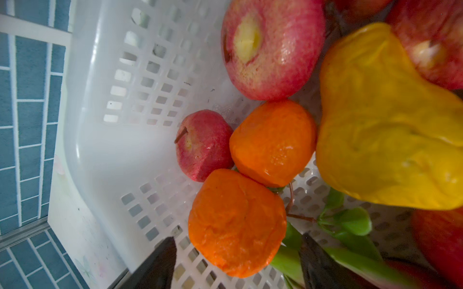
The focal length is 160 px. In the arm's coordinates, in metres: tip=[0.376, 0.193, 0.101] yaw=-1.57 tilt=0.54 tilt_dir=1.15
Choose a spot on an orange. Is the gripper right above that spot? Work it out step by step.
Orange: pixel (237, 219)
Spot straight below the gripper: (233, 243)
Error right in the image ≈ 0.002 m
Error up in the image ≈ 0.015 m
Image right, in the arm's axes = (cos(yaw), sin(yaw)) = (cos(-1.57), sin(-1.57)) = (0.001, -1.000)
Image up, in the arm's axes = (-sin(yaw), cos(yaw)) = (1.000, 0.001)
Move = error right × image right + error up × image up = 0.002 × (0.001, -1.000) + 0.015 × (1.000, 0.001) = (0.015, -0.002) m
Goal = tip + move = (0.376, 0.193) + (0.015, -0.002) = (0.391, 0.191) m
Distance to move = √(0.015² + (-0.002)²) = 0.015 m
Lined up (within 0.02 m)? 0.015 < 0.02, so yes
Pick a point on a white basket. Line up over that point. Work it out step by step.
White basket: pixel (147, 73)
Spot straight below the gripper: (233, 243)
Error right in the image ≈ -0.063 m
Error up in the image ≈ 0.090 m
Image right, in the arm's axes = (cos(yaw), sin(yaw)) = (cos(-1.57), sin(-1.57)) = (0.001, -1.000)
Image up, in the arm's axes = (-sin(yaw), cos(yaw)) = (1.000, 0.001)
Move = error right × image right + error up × image up = -0.063 × (0.001, -1.000) + 0.090 × (1.000, 0.001) = (0.090, 0.063) m
Goal = tip + move = (0.376, 0.193) + (0.090, 0.063) = (0.466, 0.256) m
Distance to move = √(0.090² + 0.063²) = 0.110 m
Lined up already (within 0.02 m)? 0.110 ≥ 0.02, so no
